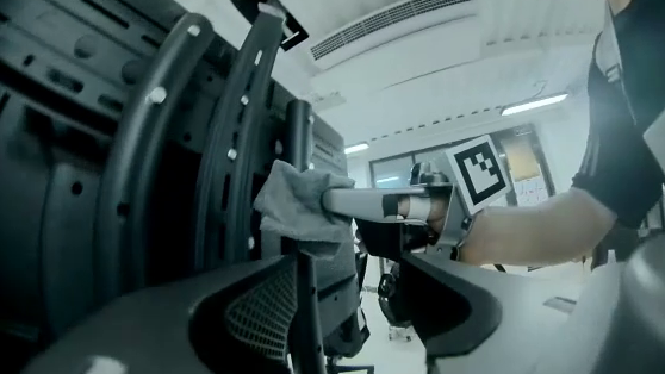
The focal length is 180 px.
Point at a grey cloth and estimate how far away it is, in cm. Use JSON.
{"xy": [287, 201], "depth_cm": 18.6}
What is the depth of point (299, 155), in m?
0.29
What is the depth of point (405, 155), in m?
3.87
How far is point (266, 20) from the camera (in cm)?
30.6
